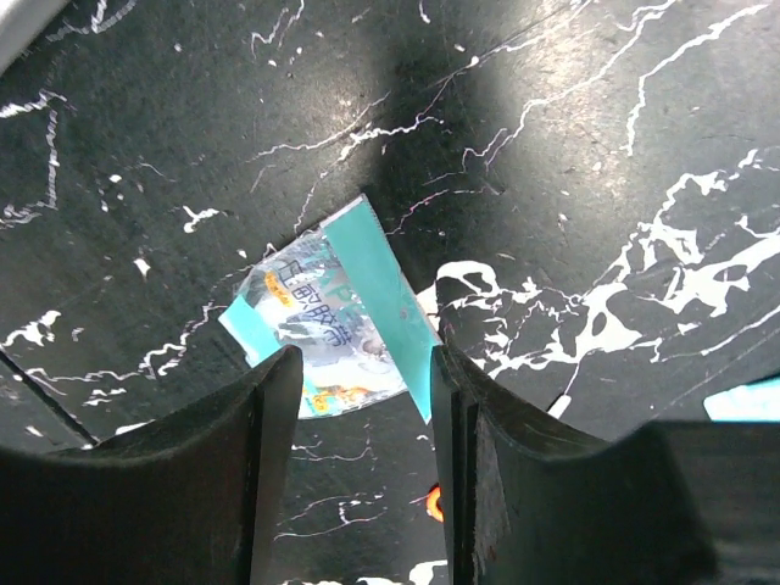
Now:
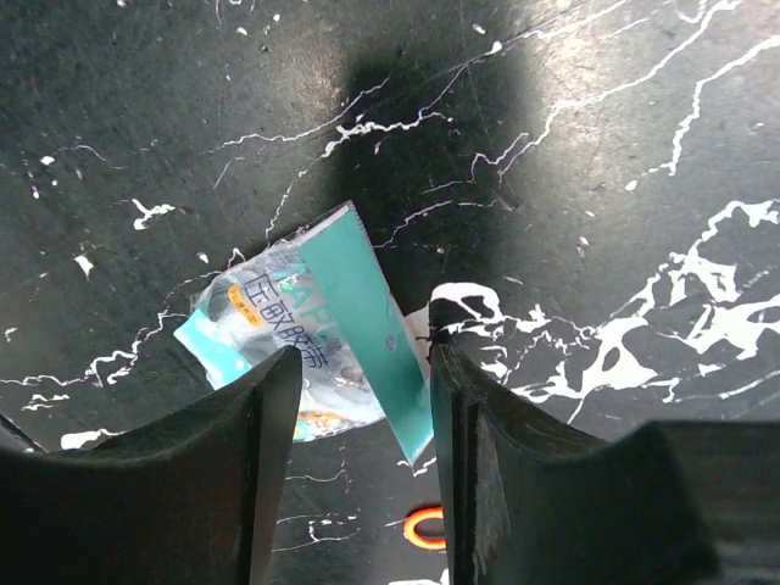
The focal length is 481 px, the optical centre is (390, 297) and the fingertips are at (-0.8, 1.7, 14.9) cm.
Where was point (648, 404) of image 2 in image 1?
[638, 365]
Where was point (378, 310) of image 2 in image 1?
[392, 289]
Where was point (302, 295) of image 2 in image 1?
[327, 277]
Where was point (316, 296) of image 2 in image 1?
[339, 277]
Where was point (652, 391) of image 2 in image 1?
[639, 352]
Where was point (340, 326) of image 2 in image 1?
[361, 303]
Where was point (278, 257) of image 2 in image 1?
[305, 247]
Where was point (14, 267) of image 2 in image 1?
[84, 272]
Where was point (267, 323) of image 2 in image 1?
[298, 303]
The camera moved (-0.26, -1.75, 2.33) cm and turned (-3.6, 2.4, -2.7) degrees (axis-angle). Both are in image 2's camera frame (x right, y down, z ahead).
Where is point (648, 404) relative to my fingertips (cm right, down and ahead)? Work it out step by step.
In image 1: (638, 365)
Lens distortion: small
Without the rotation = (638, 365) rotated by (3.6, -2.4, 2.7) degrees = (609, 344)
Shift in y = 344 − 404 = -60 px
Pixels from centre = 344 − 297 = 47 px
Depth = (focal length × move down − pixels from centre × move ahead) ÷ shift = (481 × (-1.75) − 47 × 2.33) ÷ (-60) = (-841.75 − 109.51) ÷ (-60) = -951.26 ÷ (-60) = 15.9 cm
Right of the camera = (x − centre x) × depth ÷ focal length = (648 − 390) × 15.9 ÷ 481 = 8.5 cm
Down from the camera = (y − centre y) × depth ÷ focal length = (404 − 297) × 15.9 ÷ 481 = 3.5 cm
From the fingertips = (right, down, depth) − fingertips = (8.5, 3.5, 15.9) − (-0.8, 1.7, 14.9) = (9.3, 1.8, 1.0) cm
Between the fingers? no
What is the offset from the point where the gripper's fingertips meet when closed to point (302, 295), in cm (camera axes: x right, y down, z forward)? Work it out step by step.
In image 1: (327, 277)
Lens distortion: small
Without the rotation = (327, 277) rotated by (3.6, -2.4, 2.7) degrees = (308, 243)
Shift in y = 243 − 295 = -52 px
Pixels from centre = 243 − 297 = -54 px
Depth = (focal length × move down − pixels from centre × move ahead) ÷ shift = (481 × (-1.75) − (-54) × 2.33) ÷ (-52) = (-841.75 − (-125.82)) ÷ (-52) = -715.93 ÷ (-52) = 13.8 cm
Right of the camera = (x − centre x) × depth ÷ focal length = (302 − 390) × 13.8 ÷ 481 = -2.5 cm
Down from the camera = (y − centre y) × depth ÷ focal length = (295 − 297) × 13.8 ÷ 481 = -0.1 cm
From the fingertips = (right, down, depth) − fingertips = (-2.5, -0.1, 13.8) − (-0.8, 1.7, 14.9) = (-1.7, -1.8, -1.1) cm
Between the fingers? no
